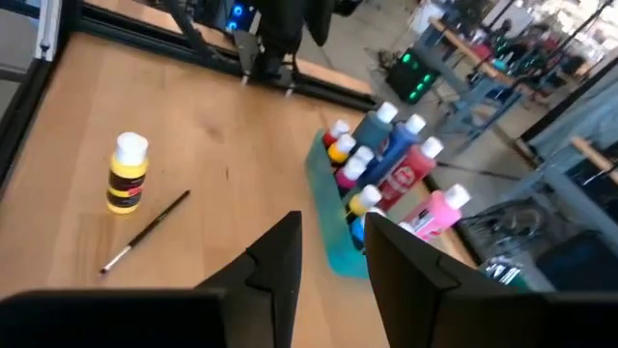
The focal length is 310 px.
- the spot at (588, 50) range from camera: 4.27m
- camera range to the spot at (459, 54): 3.86m
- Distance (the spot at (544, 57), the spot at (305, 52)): 2.52m
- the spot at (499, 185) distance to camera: 3.37m
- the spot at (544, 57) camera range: 3.29m
